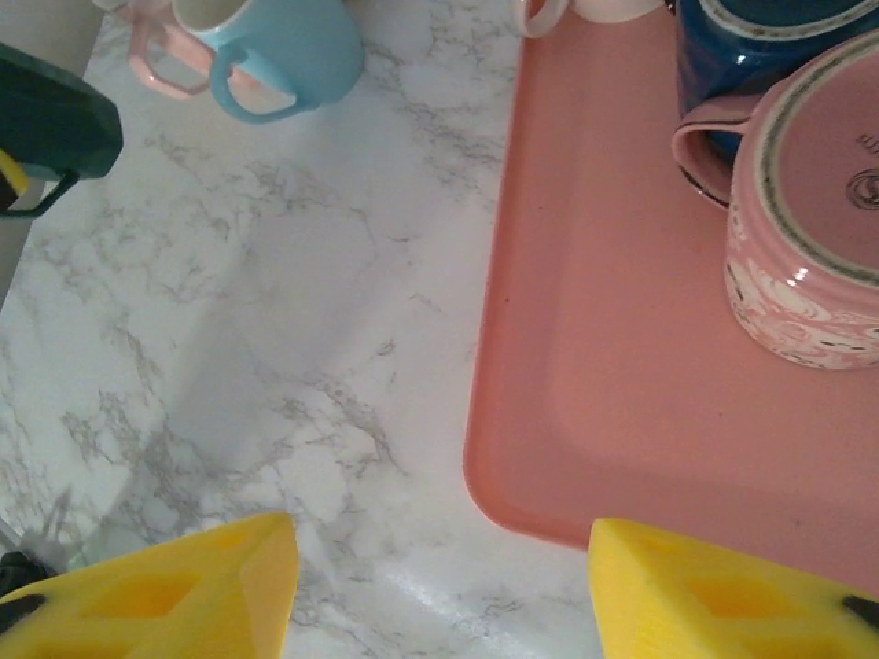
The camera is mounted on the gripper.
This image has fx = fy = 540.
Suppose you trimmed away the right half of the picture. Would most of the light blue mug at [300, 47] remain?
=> Yes
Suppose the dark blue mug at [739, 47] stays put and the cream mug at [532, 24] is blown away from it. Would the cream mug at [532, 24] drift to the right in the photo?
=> No
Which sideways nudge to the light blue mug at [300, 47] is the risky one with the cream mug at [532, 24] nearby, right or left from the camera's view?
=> Right
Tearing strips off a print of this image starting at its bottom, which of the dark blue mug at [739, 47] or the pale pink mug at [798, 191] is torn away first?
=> The pale pink mug
